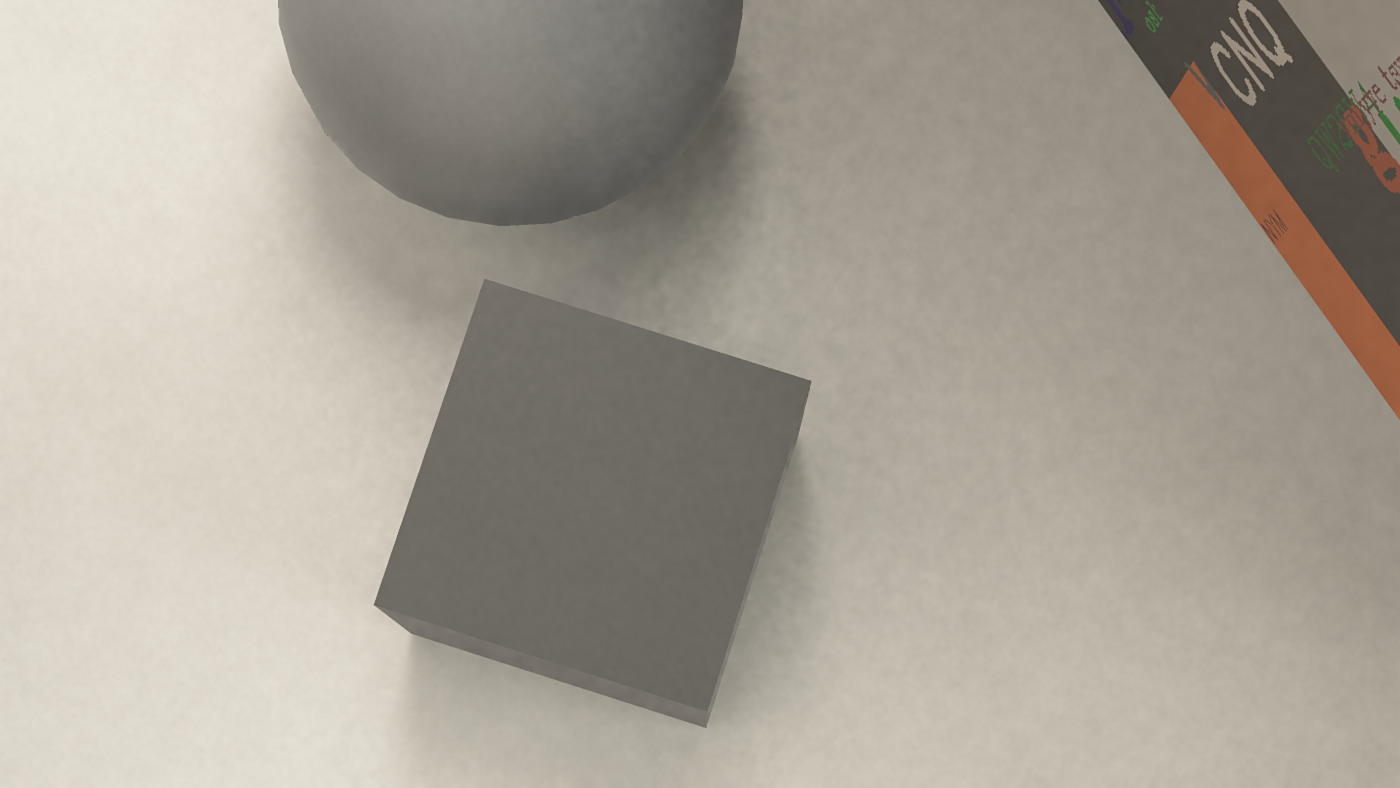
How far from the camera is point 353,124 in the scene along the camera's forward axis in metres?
0.31

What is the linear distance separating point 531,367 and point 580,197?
0.078ft

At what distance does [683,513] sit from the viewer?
29.8 centimetres

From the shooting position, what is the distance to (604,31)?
11.66 inches

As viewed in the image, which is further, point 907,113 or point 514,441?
point 907,113

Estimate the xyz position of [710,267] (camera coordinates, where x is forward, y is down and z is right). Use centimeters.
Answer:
(34.4, -1.7, 0.1)

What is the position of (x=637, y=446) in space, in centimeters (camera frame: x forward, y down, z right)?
(29.9, 0.6, -0.7)

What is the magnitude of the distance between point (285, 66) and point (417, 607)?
8.9cm

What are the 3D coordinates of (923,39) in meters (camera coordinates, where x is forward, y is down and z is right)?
(0.349, -0.047, 0.030)

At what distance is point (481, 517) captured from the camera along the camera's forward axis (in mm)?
298

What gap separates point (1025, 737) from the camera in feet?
1.09

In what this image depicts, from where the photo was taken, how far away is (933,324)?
342 mm

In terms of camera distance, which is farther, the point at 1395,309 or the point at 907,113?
the point at 907,113

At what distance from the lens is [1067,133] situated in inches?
13.66

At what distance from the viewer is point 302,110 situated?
34.7cm

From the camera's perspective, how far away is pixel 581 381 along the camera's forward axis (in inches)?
11.84

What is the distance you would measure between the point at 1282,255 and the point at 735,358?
0.277ft

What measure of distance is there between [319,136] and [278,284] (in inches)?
0.81

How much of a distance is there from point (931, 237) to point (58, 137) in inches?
4.58
